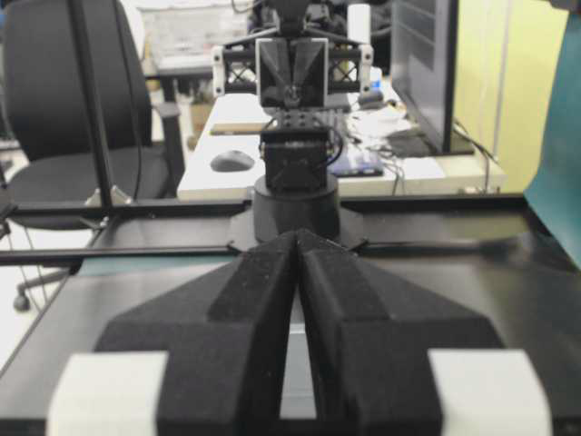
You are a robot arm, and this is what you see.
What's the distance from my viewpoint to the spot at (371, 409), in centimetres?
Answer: ~7.8 cm
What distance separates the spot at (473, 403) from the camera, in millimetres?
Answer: ~77 mm
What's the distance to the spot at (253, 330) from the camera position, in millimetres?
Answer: ~85 mm
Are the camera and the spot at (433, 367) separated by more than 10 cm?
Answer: no
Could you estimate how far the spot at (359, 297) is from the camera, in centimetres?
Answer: ~9.7 cm
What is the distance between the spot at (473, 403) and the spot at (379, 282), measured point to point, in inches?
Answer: ~1.3 in
